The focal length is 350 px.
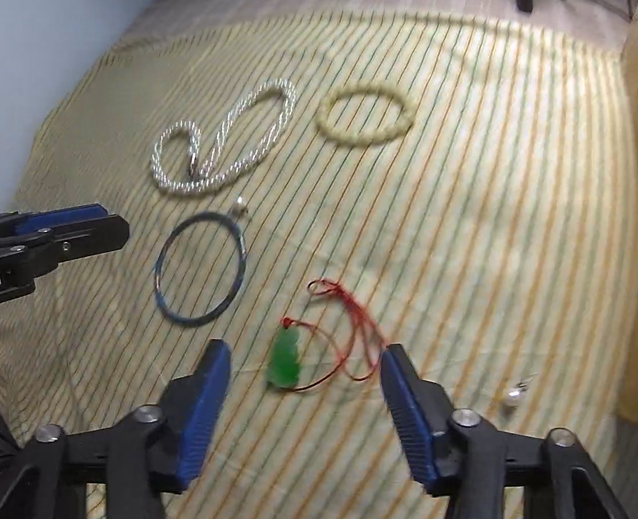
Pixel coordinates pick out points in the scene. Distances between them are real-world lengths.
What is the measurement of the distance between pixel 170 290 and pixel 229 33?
10.43 inches

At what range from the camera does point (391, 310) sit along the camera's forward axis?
164 millimetres

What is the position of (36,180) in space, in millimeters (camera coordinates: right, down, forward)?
(-355, -100, 329)

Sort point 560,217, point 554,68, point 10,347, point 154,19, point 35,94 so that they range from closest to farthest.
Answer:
1. point 560,217
2. point 554,68
3. point 10,347
4. point 35,94
5. point 154,19

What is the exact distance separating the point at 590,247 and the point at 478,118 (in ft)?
0.33

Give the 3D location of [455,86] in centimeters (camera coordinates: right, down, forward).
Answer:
(9.1, -11.3, 19.8)

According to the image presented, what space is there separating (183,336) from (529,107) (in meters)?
0.26

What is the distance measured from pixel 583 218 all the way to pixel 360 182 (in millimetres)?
128

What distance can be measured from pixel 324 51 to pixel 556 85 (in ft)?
0.58

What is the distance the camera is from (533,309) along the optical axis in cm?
14.3

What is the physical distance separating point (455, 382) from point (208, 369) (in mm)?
110

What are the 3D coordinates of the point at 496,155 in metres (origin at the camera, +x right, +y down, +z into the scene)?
(0.101, -0.058, 0.174)

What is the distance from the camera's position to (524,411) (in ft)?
0.42

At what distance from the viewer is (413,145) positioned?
0.629 ft

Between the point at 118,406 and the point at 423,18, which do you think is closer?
the point at 118,406

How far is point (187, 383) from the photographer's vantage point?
0.08 meters

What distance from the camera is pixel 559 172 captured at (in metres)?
0.16

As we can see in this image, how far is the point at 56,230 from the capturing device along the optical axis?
0.436 feet

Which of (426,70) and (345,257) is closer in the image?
(345,257)

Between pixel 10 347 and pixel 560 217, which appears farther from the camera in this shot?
pixel 10 347

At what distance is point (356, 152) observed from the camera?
20.1cm

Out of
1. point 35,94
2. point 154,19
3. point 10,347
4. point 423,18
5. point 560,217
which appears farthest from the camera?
point 154,19

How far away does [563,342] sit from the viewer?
13.3 centimetres
